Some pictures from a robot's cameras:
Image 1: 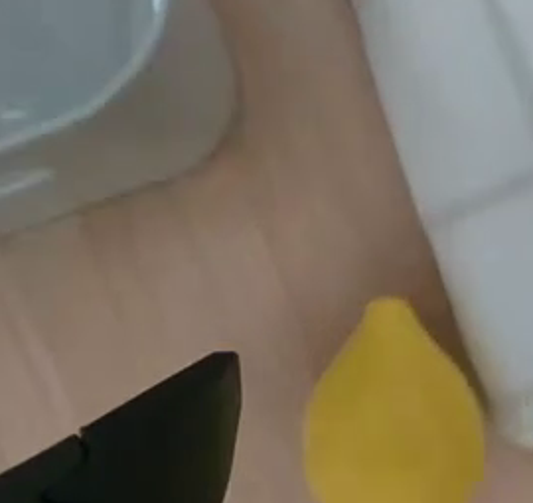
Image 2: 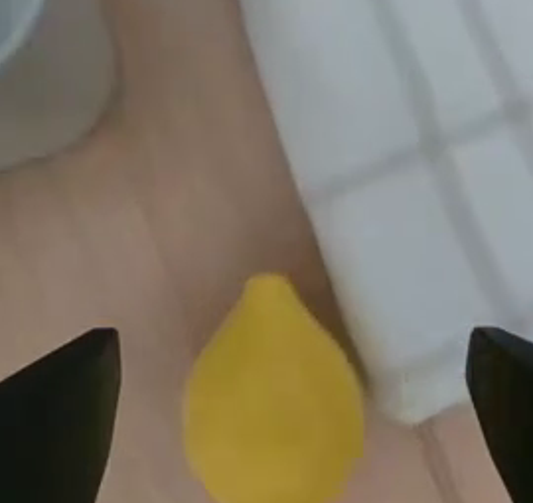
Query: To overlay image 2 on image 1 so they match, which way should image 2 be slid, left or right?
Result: Right.
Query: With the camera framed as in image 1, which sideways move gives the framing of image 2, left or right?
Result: Right.
